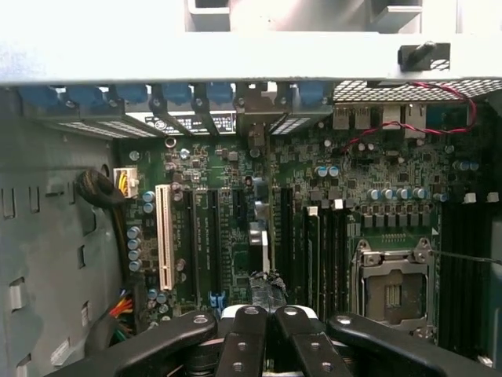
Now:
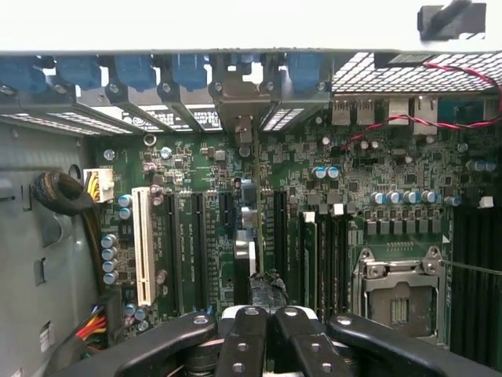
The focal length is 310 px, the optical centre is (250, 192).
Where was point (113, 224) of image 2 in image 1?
[137, 217]
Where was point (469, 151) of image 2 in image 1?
[455, 152]
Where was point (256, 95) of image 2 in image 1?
[272, 108]
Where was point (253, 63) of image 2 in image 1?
[269, 82]
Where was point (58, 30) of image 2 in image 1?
[130, 64]
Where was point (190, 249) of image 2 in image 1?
[205, 240]
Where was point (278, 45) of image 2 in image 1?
[294, 76]
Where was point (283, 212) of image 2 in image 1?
[289, 207]
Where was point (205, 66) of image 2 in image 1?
[231, 85]
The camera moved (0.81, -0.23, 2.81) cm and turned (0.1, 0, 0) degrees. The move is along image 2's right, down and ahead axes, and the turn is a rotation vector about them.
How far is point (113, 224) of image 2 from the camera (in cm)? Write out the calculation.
Match in image 1: (137, 217)
Lens distortion: small
With the camera's turn undone = (137, 217) rotated by (-0.1, 0, 0) degrees = (137, 218)
Parallax in x = 137 - 113 = 24 px
Pixels from centre = 137 - 250 = -113 px
Depth = (focal length * move right - pixels from centre * move ahead) / parallax = (310 * 0.81 - (-113) * 2.81) / 24 = (251.1 - (-317.53)) / 24 = 568.63 / 24 = 23.7 cm
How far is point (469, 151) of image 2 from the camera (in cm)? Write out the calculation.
Match in image 1: (455, 152)
Lens distortion: small
With the camera's turn undone = (455, 152) rotated by (-0.1, 0, 0) degrees = (455, 153)
Parallax in x = 455 - 469 = -14 px
Pixels from centre = 455 - 250 = 205 px
Depth = (focal length * move right - pixels from centre * move ahead) / parallax = (310 * 0.81 - 205 * 2.81) / (-14) = (251.1 - 576.05) / (-14) = -324.95 / (-14) = 23.2 cm
